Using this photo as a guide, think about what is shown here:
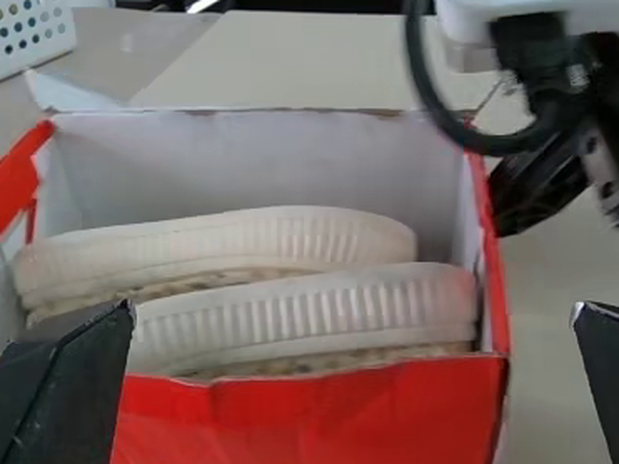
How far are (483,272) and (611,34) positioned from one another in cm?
8.9

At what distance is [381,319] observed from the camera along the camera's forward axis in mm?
222

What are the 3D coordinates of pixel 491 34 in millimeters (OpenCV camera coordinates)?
(55, -60, 205)

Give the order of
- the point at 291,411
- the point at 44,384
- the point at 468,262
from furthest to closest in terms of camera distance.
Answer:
the point at 468,262, the point at 291,411, the point at 44,384

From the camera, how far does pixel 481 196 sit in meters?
0.23

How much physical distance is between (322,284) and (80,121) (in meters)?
0.14

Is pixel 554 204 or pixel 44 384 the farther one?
pixel 554 204

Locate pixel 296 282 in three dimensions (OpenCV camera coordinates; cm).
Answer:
(-0.5, 1.8, 22.8)

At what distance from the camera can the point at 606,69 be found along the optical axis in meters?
0.22

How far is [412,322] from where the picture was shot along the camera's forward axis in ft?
0.73

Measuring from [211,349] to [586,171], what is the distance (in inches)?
5.86

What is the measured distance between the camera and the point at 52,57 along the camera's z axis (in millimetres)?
603

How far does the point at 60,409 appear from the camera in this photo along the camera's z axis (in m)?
0.07

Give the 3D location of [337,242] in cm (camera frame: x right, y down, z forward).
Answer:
(1.1, 0.5, 25.8)

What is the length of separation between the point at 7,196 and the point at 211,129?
0.292 feet

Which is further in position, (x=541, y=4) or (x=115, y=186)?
(x=115, y=186)

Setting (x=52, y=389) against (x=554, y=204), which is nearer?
(x=52, y=389)

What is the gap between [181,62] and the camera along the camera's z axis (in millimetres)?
584

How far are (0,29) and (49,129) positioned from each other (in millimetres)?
319

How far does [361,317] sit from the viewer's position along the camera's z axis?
222 mm

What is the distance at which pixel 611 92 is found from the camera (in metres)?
0.22

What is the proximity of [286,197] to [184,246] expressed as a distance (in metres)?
0.06

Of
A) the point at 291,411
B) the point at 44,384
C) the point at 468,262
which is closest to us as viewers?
the point at 44,384
